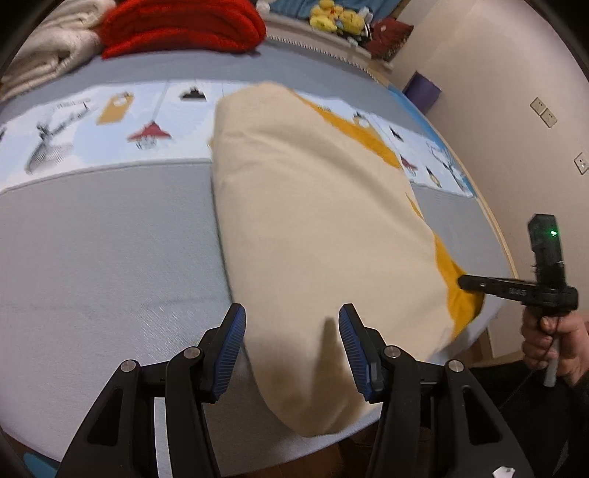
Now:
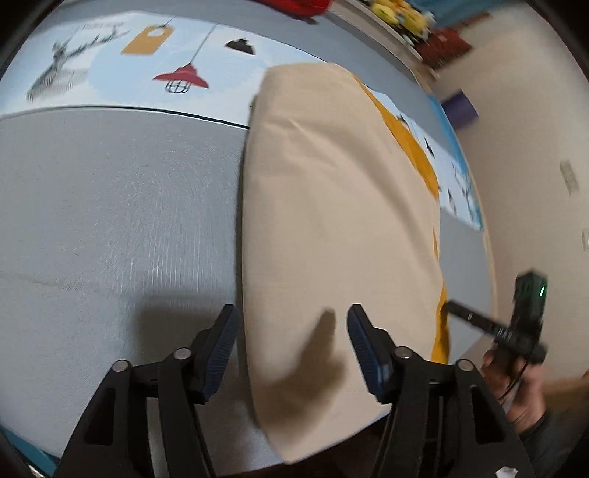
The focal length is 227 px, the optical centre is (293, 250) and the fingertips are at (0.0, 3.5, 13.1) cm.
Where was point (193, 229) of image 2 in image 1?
[182, 253]
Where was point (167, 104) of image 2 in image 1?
[141, 159]
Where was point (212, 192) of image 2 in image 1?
[193, 222]
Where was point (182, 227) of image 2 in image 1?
[172, 252]
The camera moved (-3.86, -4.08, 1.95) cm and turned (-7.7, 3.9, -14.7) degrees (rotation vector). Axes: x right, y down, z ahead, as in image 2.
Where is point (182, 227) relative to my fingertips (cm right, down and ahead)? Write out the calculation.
Match in image 1: (172, 252)
Lens distortion: noticeable, but triangulation still works here
Corrected for the turn = (172, 252) rotated by (7.7, -3.9, 14.7) degrees = (157, 186)
Parallax in y = 186 − 227 = -41 px
Pixels from centre = 186 − 250 = -64 px
Depth = (focal length × move down − pixels from centre × move ahead) / parallax = (227 × (-4.08) − (-64) × 1.95) / (-41) = (-926.16 − (-124.8)) / (-41) = -801.36 / (-41) = 19.5 cm
Right of the camera ≈ -10.5 cm
Down from the camera ≈ -2.1 cm
Offset = (right, down, depth) − fingertips = (-10.5, -2.1, 19.5) − (0.0, 3.5, 13.1) = (-10.5, -5.6, 6.4) cm
If I closed now, would that point be between the fingertips? no
